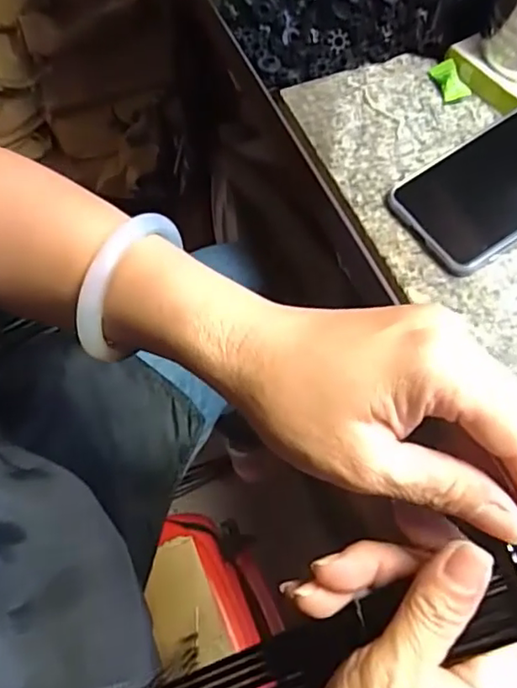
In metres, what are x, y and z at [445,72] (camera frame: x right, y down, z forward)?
(0.141, -0.205, 0.428)

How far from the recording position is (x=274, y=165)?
2.598ft

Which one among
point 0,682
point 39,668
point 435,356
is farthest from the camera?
point 39,668

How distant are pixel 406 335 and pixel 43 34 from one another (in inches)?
36.33

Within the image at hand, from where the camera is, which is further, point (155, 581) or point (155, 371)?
point (155, 581)

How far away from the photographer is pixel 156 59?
3.479 ft

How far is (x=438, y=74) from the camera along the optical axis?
0.433 meters

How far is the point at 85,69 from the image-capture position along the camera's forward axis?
3.513 ft

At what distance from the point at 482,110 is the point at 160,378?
1.046ft

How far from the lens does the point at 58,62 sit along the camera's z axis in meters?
1.054

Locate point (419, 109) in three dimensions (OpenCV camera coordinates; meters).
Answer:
(0.119, -0.174, 0.424)

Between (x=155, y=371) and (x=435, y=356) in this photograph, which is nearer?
(x=435, y=356)

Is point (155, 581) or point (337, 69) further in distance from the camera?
point (155, 581)

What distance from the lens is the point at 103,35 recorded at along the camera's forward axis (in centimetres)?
100.4

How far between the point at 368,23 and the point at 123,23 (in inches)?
27.44

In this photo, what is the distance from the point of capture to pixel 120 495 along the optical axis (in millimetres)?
473

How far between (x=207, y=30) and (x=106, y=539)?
0.516 meters

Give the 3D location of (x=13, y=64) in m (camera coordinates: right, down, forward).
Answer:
(-0.436, -0.498, 1.015)

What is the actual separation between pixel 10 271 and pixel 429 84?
0.339 m

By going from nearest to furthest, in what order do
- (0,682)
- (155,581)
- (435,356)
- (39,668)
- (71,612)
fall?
(435,356), (0,682), (39,668), (71,612), (155,581)

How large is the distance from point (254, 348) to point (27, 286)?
0.114 metres

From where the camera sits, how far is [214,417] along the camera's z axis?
533mm

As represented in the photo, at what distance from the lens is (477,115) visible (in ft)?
1.386
